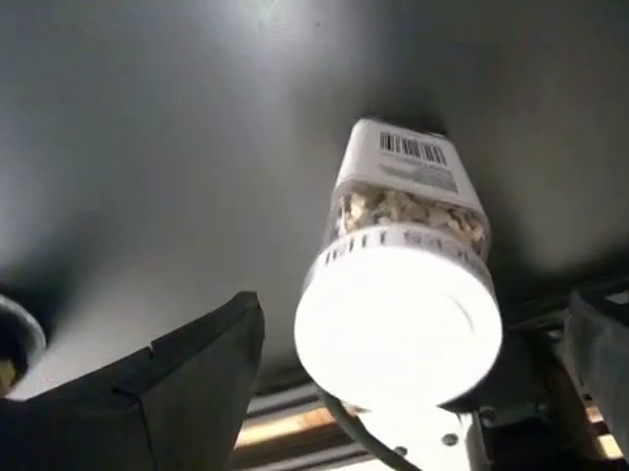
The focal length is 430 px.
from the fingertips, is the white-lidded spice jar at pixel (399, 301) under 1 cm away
no
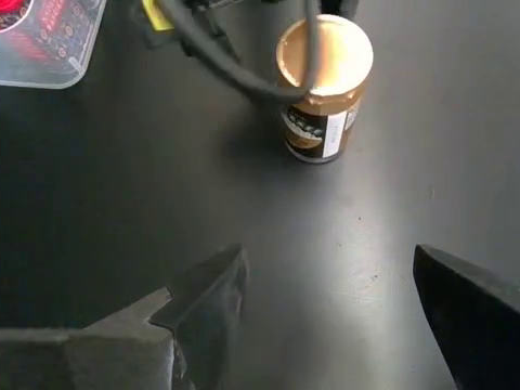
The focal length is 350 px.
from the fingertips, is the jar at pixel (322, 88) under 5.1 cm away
no
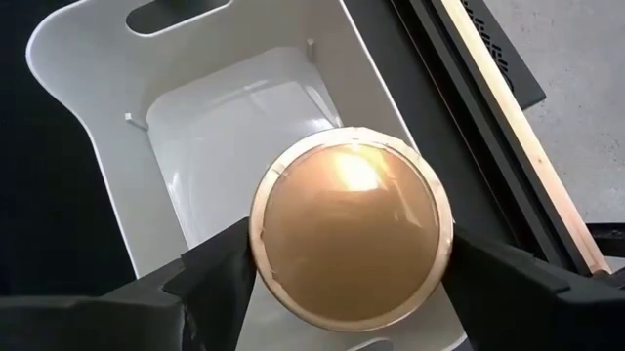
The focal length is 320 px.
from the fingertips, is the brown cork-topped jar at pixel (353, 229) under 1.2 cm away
no
